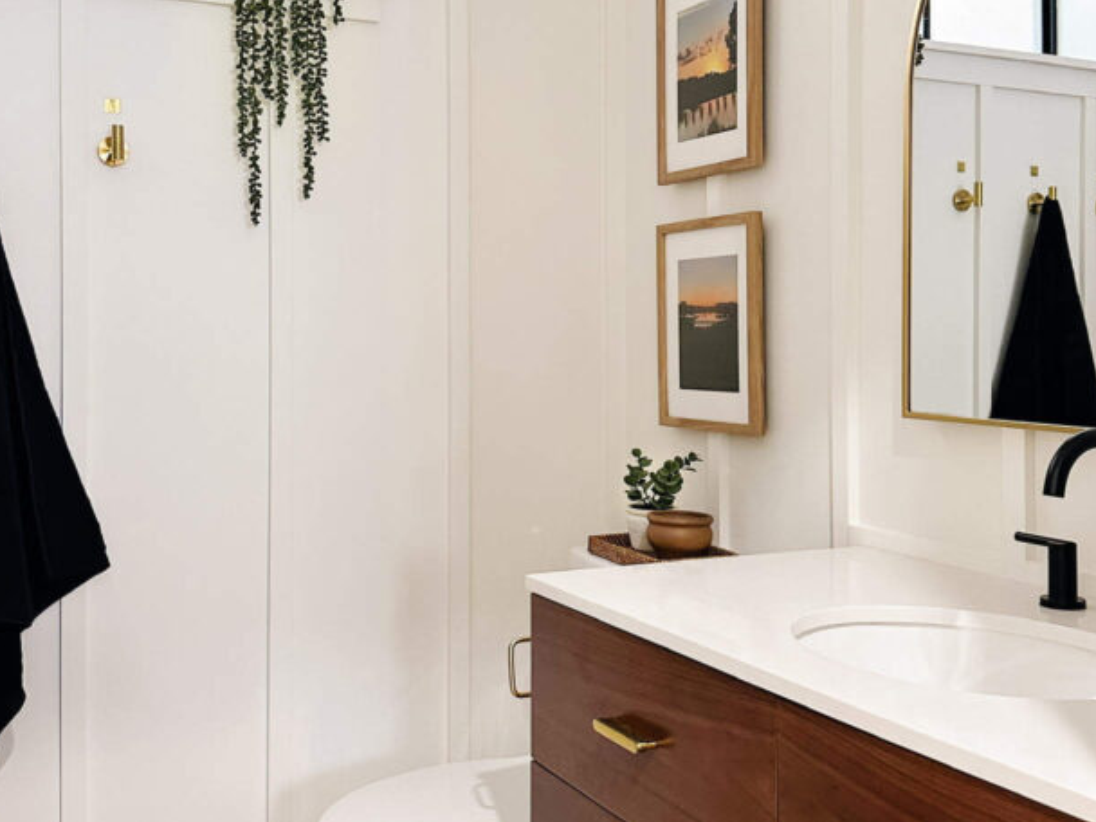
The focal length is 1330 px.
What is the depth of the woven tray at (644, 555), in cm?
239.1
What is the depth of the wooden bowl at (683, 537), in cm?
224.2
